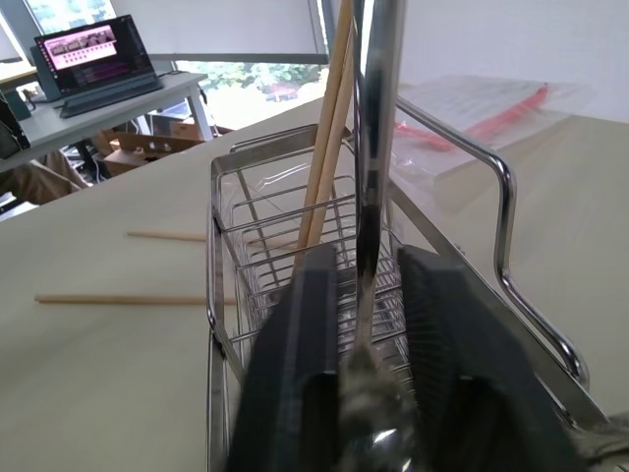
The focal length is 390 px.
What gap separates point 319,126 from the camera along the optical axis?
9.02 inches

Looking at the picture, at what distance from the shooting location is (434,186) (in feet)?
1.369

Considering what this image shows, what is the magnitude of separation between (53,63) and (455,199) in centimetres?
144.5

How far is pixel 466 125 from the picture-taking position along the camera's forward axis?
0.498 meters

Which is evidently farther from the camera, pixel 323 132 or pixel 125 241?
pixel 125 241

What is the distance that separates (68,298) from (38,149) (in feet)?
2.914

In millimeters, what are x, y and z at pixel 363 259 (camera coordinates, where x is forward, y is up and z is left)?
(88, -5, -12)

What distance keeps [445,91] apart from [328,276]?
23.38 inches

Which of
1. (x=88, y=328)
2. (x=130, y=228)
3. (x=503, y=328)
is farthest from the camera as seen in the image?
(x=130, y=228)

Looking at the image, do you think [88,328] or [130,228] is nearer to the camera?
[88,328]

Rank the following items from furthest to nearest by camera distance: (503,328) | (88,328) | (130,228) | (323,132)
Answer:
(130,228), (88,328), (323,132), (503,328)

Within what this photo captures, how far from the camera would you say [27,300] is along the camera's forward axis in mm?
400

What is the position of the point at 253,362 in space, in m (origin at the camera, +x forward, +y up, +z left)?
(0.065, -0.021, 0.009)

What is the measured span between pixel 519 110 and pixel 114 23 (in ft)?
4.440

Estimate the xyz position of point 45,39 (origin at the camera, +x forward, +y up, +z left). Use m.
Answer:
(1.259, 0.644, 0.862)

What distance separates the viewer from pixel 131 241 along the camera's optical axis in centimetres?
45.1

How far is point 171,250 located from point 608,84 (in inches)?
24.09

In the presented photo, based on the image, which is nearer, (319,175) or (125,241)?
(319,175)

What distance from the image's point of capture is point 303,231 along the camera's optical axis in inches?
9.34

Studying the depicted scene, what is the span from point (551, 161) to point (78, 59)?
146.6 cm

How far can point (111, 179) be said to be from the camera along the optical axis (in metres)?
0.631

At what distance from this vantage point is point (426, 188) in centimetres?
41.7

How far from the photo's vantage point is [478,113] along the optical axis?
0.517 m
